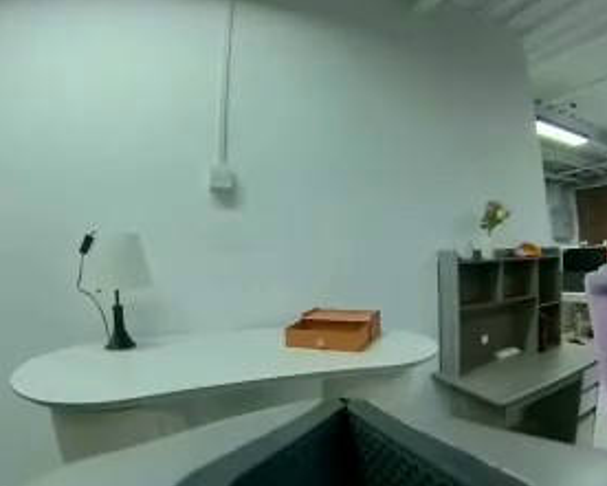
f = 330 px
What is the depth value of the spot at pixel (337,302)?
=> It's 4.6 feet away.
Find which of the spot at pixel (106,333) and the spot at pixel (306,62) lies farther from the camera.
=> The spot at pixel (306,62), it's more distant.
I'm trying to figure out if the spot at pixel (392,267) or the spot at pixel (509,27) is closer to the camera. Which?
=> The spot at pixel (392,267) sits closer.
Find the depth of the spot at pixel (234,194).
=> Estimated at 4.3 feet.
depth of the spot at pixel (227,333)
=> The spot at pixel (227,333) sits about 4.1 feet away.
